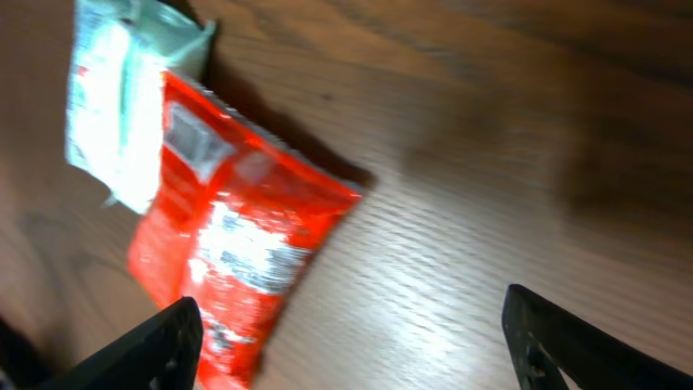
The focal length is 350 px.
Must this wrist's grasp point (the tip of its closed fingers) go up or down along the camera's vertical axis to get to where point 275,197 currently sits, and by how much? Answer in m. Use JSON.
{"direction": "up", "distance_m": 0.033}

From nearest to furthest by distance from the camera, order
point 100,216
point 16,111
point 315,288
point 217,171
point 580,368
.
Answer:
point 580,368 → point 217,171 → point 315,288 → point 100,216 → point 16,111

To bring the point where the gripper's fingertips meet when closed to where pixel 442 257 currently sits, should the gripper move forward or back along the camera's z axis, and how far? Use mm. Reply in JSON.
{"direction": "forward", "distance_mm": 46}

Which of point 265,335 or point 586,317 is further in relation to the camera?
point 265,335

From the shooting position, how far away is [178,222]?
0.160m

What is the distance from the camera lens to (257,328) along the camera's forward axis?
0.175m

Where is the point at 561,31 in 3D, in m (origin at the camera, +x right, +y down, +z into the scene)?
(0.068, -0.050, 0.108)

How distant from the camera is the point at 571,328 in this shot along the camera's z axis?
0.227 feet

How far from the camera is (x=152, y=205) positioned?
0.170 metres

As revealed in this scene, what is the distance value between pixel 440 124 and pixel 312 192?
0.185 ft

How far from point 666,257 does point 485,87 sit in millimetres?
76

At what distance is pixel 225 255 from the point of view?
0.155 meters

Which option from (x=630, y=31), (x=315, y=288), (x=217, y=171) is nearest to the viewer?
(x=630, y=31)

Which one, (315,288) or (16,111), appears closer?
(315,288)

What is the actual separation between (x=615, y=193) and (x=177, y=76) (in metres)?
0.183

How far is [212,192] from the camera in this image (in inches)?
5.91

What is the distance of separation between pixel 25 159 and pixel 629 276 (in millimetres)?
431

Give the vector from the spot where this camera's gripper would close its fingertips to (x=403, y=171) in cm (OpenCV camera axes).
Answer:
(2.4, -4.4, 4.7)

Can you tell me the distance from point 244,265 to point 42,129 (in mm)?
255

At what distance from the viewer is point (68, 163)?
27.5 cm

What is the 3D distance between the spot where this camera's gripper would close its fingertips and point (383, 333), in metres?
0.076

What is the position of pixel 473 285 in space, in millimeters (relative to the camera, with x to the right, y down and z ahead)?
(51, 36, 137)

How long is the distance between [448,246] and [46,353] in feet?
1.538

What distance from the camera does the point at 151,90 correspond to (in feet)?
0.564

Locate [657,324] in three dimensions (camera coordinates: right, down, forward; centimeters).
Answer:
(10.0, 4.2, 11.1)

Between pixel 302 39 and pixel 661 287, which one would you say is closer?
pixel 661 287

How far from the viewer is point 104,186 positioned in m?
0.256
